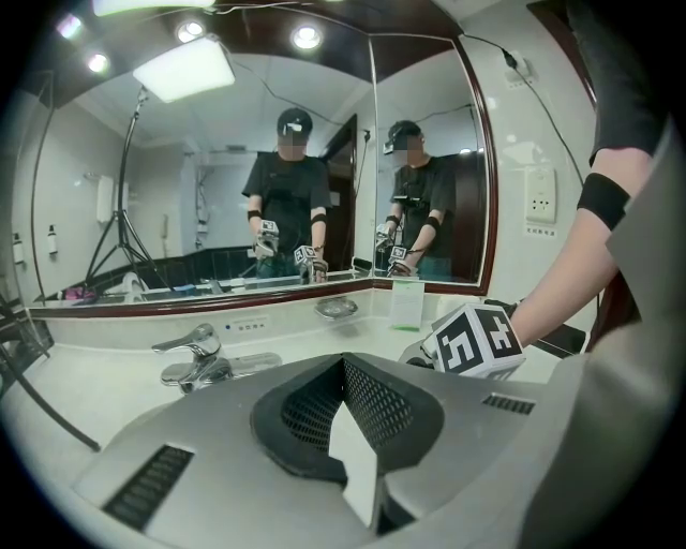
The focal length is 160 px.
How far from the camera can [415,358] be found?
210mm

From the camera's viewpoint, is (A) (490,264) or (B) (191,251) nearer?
(A) (490,264)

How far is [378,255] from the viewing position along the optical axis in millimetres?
489

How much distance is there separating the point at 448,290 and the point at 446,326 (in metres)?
0.361

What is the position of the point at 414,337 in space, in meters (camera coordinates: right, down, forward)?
(0.205, 0.182, 0.413)

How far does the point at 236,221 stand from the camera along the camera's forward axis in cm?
197.1

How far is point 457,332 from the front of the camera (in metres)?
0.132

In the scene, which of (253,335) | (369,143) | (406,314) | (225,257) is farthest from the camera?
(225,257)

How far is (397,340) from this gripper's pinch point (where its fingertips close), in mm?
354

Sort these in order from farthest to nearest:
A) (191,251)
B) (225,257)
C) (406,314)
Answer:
(225,257) > (191,251) > (406,314)

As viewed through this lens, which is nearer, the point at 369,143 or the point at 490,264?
the point at 490,264

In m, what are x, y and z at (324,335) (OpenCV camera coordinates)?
(-0.046, 0.173, 0.427)

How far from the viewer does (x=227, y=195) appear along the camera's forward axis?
181.0 centimetres

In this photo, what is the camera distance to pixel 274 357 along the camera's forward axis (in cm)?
32.8

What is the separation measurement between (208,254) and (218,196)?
2.675 ft

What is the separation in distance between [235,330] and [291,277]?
26.11 inches

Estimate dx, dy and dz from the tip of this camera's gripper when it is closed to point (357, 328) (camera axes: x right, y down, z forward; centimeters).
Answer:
(4.1, 11.4, 35.3)

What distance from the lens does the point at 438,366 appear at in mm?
162

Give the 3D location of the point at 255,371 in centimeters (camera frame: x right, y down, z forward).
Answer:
(-17.5, 20.4, 27.9)

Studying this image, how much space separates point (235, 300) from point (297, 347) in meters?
0.187

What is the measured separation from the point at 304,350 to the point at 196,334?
0.772 ft

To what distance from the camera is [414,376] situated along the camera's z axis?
0.067 meters

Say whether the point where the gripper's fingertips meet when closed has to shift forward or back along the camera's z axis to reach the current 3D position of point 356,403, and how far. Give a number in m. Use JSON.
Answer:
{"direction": "back", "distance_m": 0.028}

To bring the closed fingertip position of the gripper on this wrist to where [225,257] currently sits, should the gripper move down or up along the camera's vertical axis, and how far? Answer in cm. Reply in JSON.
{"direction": "up", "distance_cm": 26.3}

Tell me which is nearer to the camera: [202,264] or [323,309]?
[323,309]

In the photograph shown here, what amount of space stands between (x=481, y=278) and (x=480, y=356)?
1.523 feet

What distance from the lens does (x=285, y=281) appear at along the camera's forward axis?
925mm
